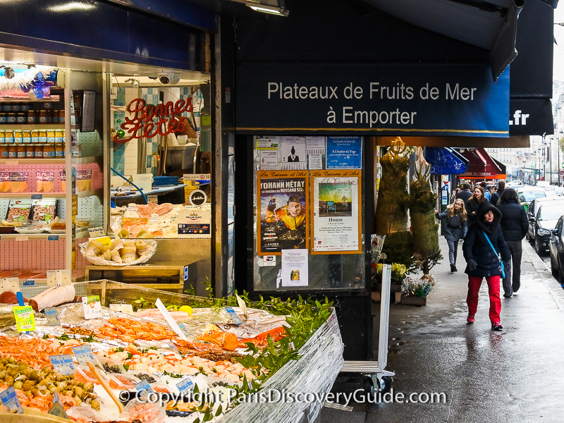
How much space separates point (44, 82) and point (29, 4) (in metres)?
3.59

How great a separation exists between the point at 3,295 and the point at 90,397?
1.95 metres

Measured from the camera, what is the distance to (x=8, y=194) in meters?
7.97

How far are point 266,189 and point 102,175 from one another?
1982mm

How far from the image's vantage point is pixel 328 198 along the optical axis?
729cm

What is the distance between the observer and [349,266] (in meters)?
7.37

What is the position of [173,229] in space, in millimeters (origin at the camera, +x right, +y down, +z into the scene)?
(-1118, 184, 7316)

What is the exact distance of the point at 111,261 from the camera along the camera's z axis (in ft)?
23.3

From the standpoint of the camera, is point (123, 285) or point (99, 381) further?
point (123, 285)

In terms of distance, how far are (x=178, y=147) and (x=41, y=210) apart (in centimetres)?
200

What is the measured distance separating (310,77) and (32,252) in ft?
12.0

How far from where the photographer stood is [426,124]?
691cm

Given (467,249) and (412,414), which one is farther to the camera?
(467,249)

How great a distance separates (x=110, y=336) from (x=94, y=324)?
0.33 m

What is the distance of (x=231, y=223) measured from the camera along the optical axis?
289 inches

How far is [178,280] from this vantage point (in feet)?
23.0

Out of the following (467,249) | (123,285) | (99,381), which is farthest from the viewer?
(467,249)

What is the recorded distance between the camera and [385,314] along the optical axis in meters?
6.39

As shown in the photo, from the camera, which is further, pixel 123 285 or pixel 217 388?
pixel 123 285

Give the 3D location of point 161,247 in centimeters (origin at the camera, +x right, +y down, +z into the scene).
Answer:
(-125, 37, 736)

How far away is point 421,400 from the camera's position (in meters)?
7.14

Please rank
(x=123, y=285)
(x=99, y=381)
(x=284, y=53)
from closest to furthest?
1. (x=99, y=381)
2. (x=123, y=285)
3. (x=284, y=53)

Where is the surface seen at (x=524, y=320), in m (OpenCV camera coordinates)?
(3.77, 1.70, 11.11)
